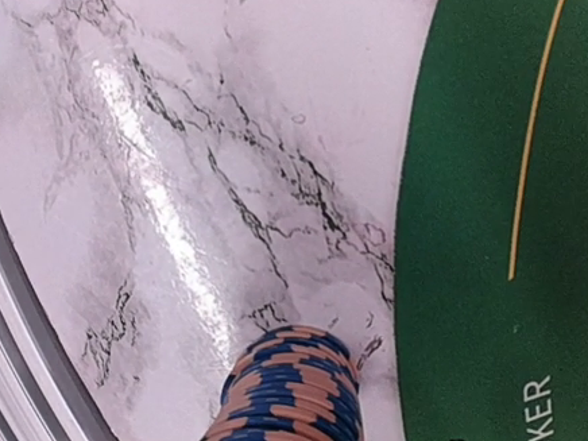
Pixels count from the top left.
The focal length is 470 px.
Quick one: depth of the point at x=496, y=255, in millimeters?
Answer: 133 millimeters.
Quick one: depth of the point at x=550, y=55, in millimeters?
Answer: 124 millimeters.
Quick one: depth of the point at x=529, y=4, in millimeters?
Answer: 123 millimeters.
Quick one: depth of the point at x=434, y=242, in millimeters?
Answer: 134 millimeters.
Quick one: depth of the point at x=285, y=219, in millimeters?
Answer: 138 millimeters.
